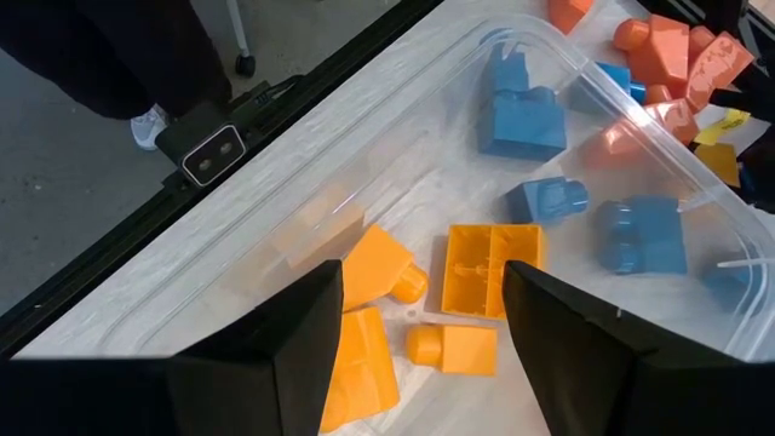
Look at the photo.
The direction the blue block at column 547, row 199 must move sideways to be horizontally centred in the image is left.
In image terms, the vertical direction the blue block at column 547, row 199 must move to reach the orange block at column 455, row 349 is down.
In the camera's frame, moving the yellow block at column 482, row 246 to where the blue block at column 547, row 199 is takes 5.8 centimeters right, 3.5 centimeters up and 2.9 centimeters forward.
